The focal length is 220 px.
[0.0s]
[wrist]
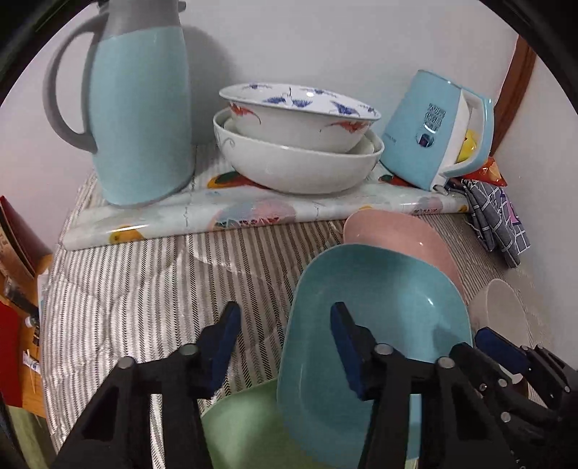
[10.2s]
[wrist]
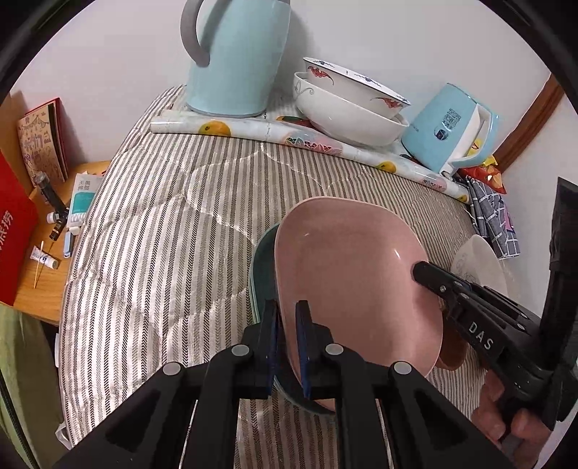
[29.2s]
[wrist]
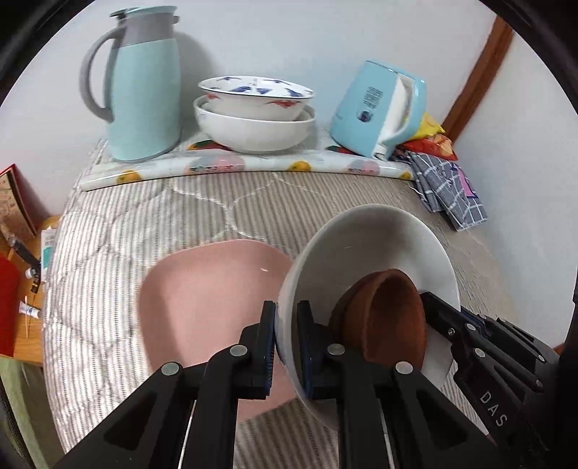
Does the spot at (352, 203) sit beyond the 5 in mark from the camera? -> Yes.
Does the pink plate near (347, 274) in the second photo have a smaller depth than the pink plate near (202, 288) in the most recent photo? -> Yes.
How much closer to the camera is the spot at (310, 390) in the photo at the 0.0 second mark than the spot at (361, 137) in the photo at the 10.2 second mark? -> 5.9 in.
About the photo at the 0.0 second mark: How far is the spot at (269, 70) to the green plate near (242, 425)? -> 14.9 in.
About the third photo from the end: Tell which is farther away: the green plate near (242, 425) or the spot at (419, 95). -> The spot at (419, 95).
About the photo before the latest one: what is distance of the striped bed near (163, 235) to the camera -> 6.4 in.
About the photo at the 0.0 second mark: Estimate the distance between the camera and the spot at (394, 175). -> 13.1 in.
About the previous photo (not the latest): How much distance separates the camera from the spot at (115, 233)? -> 5.9 in.
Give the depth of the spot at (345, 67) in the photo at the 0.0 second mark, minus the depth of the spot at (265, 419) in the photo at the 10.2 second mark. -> 4.9 in.
